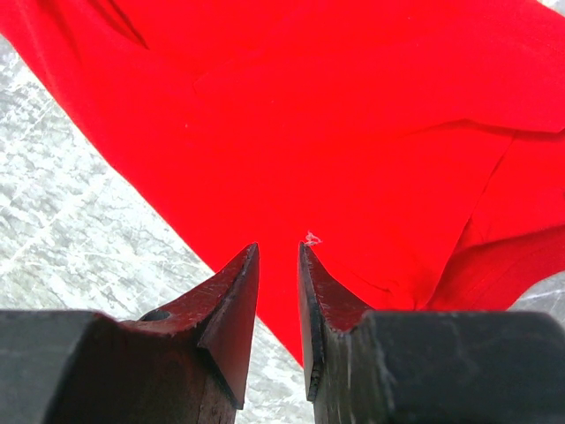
The red cloth seen at 335,116 sits 11 cm from the gripper's fingertips.
